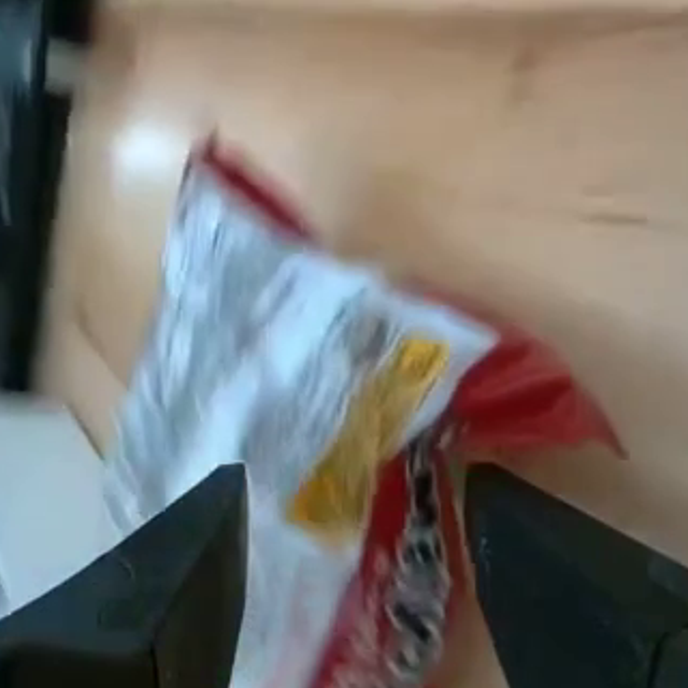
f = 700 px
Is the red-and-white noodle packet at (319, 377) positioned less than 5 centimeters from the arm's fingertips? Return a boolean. True
